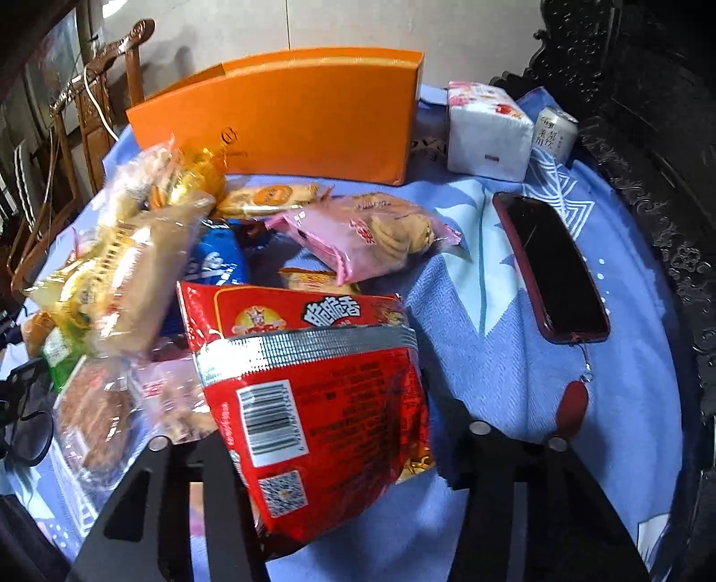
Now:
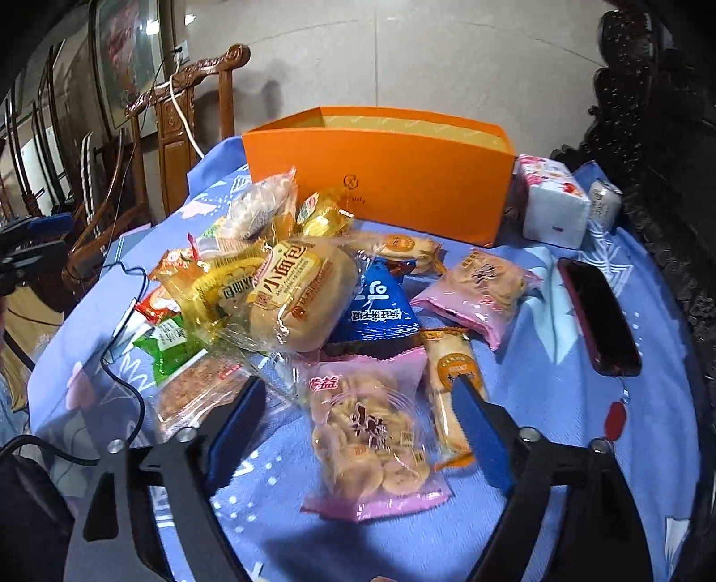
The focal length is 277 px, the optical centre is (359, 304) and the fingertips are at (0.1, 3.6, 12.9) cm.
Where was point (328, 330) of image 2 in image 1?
[152, 324]
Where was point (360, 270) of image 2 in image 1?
[199, 242]
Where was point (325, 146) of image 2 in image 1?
[203, 103]
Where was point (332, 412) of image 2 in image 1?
[161, 423]
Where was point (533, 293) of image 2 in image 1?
[451, 242]
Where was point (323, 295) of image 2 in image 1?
[139, 285]
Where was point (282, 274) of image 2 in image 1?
[106, 267]
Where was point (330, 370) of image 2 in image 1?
[161, 372]
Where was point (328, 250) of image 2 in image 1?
[146, 229]
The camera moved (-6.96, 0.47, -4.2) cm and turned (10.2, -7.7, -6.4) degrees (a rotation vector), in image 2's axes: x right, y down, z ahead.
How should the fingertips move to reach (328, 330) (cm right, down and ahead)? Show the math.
In image 1: (152, 324)
Lens distortion: too large to triangulate
Depth by eye ~ 15.6 cm
Right of the camera = (x - centre x) * depth / focal length = (328 - 359) * 15.6 / 277 = -1.7 cm
Down from the camera = (y - centre y) * depth / focal length = (330 - 304) * 15.6 / 277 = 1.5 cm
From the fingertips = (right, down, depth) - fingertips = (-1.7, 1.5, 15.6) - (0.1, 3.6, 12.9) = (-1.8, -2.1, 2.7) cm
Between the fingers? no
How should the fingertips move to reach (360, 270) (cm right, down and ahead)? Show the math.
In image 1: (199, 242)
Lens distortion: too large to triangulate
Depth by eye ~ 17.6 cm
Right of the camera = (x - centre x) * depth / focal length = (360 - 359) * 17.6 / 277 = 0.1 cm
Down from the camera = (y - centre y) * depth / focal length = (270 - 304) * 17.6 / 277 = -2.2 cm
From the fingertips = (right, down, depth) - fingertips = (0.1, -2.2, 17.6) - (0.1, 3.6, 12.9) = (0.0, -5.8, 4.7) cm
Between the fingers? no
